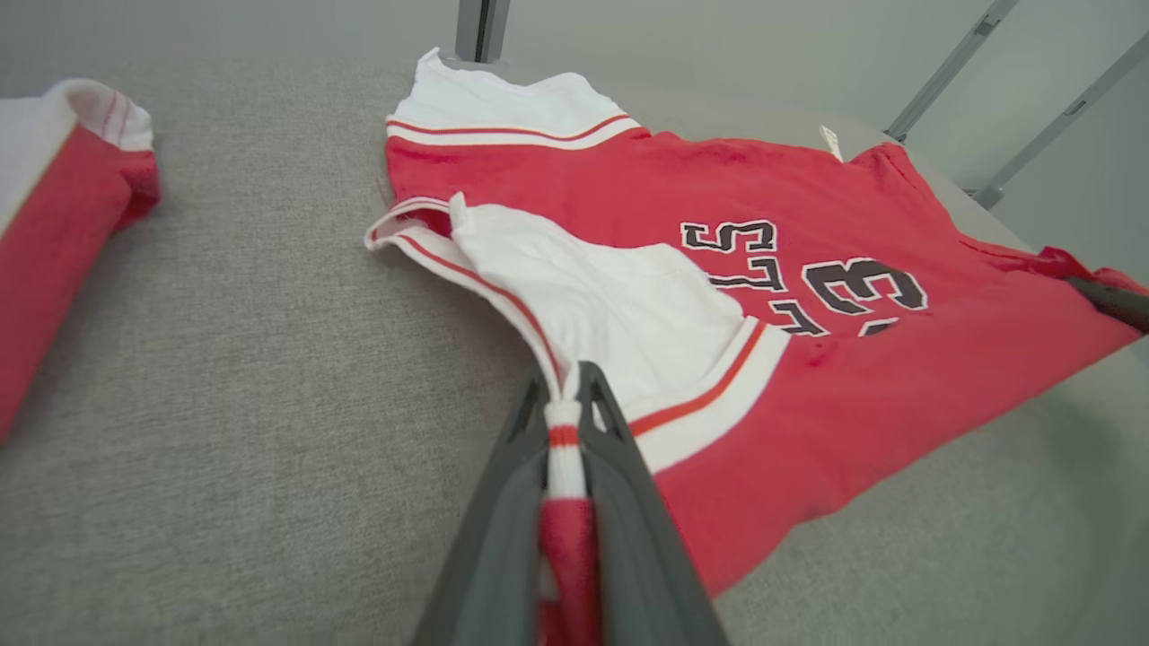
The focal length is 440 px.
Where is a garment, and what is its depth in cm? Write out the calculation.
Pixel: (811, 333)
Edges: (387, 128), (937, 445)
Span in the image = √((937 - 387)² + (445 - 128)²) = 635 px
Real span ≈ 29.3 cm
Depth = focal length · real span / span in the image = 440 · 29.3 / 635 = 20.3 cm
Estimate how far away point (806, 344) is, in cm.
20.2
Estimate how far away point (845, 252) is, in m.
0.27
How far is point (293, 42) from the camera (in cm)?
50.6
